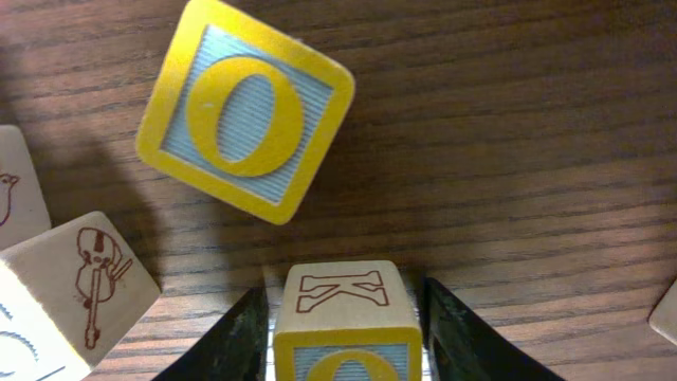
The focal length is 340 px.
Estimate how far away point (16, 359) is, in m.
0.067
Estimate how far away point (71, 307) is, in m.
0.070
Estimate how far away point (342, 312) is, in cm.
7.2
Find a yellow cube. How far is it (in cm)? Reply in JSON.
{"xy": [252, 95], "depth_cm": 5.7}
